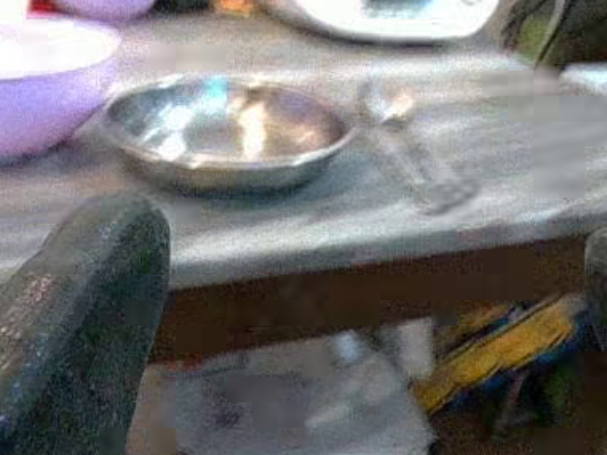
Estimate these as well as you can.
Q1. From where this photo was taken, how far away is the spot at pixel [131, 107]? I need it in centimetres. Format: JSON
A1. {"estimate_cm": 42.4}

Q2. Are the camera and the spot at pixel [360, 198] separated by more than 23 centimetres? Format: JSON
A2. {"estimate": true}

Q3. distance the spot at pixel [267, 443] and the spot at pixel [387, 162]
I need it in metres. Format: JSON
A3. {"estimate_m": 0.505}

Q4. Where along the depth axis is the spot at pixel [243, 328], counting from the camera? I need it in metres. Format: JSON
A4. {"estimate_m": 0.381}

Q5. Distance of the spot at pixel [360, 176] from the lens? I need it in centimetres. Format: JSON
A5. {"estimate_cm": 42.1}

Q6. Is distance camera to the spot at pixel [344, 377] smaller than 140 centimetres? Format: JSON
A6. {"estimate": true}

